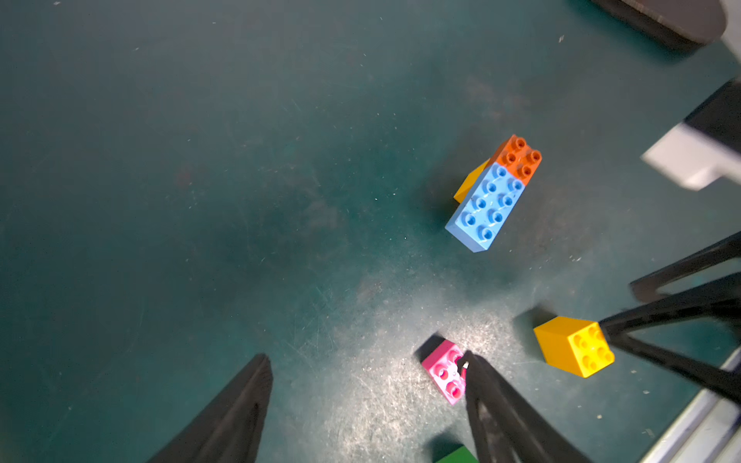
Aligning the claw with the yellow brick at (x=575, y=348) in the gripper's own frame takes 168 millimeters right and 89 millimeters down.
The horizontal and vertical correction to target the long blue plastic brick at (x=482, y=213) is 87 millimeters right and 8 millimeters up.
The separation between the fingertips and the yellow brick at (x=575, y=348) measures 207 millimeters.
